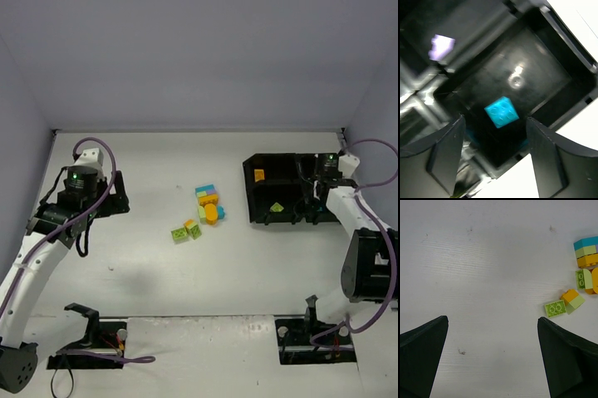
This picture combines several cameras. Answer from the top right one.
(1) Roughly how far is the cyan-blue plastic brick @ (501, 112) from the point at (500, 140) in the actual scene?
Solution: Around 5 centimeters, point to point.
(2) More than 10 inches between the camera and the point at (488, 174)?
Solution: no
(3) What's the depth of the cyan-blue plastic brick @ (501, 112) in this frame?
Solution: 21 centimeters from the camera.
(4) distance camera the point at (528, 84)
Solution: Looks like 23 centimeters.
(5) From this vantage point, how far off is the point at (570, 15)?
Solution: Estimated at 24 centimeters.
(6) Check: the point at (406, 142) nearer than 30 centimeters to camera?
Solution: yes
